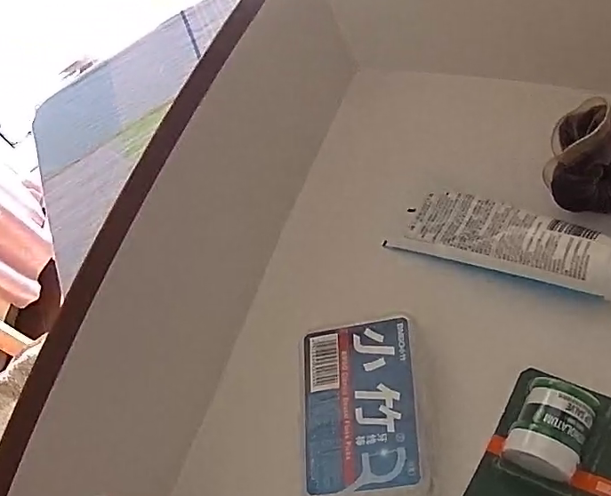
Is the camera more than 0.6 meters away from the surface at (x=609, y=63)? no
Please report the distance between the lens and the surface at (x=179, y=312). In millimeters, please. Somewhere near 305 millimeters.
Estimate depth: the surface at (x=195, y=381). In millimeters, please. 321 millimeters from the camera.
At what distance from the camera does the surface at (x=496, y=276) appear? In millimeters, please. Depth: 315 millimeters.
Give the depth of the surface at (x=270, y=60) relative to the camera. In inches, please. It's roughly 13 inches from the lens.
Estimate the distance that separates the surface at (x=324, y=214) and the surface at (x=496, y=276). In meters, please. About 0.11 meters, straight-line.
